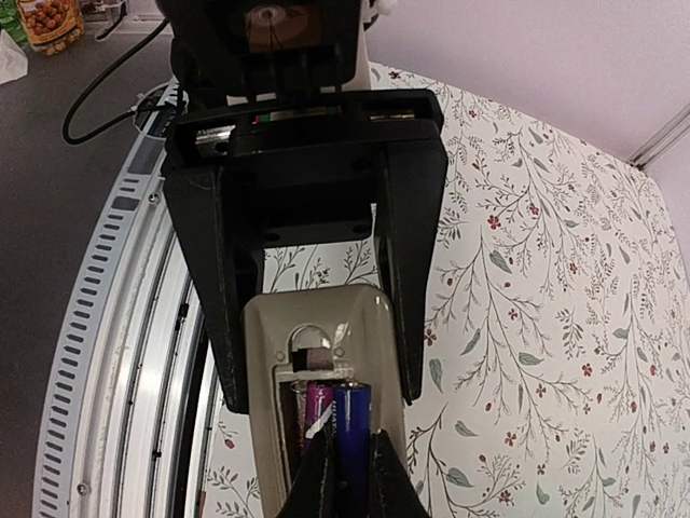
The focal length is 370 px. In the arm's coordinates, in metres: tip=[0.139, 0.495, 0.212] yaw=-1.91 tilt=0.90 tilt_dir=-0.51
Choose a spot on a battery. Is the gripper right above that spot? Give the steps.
Battery: pixel (353, 396)
Where the gripper would land: (351, 444)
Offset right in the picture ≈ -0.001 m
Offset up in the picture ≈ 0.013 m
Picture right, in the arm's axes = (cos(yaw), sin(yaw)) = (cos(-1.91), sin(-1.91)) = (-0.333, -0.943)
Picture up, in the arm's axes = (-sin(yaw), cos(yaw)) = (0.943, -0.333)
Move = offset right × picture right + offset up × picture up = -0.001 × (-0.333, -0.943) + 0.013 × (0.943, -0.333) = (0.013, -0.003) m
Target = tip + move = (0.139, 0.495) + (0.013, -0.003) = (0.152, 0.492) m
Length of the move = √(0.013² + (-0.003)²) = 0.013 m
Lined up (within 0.02 m)? 0.013 < 0.02, so yes
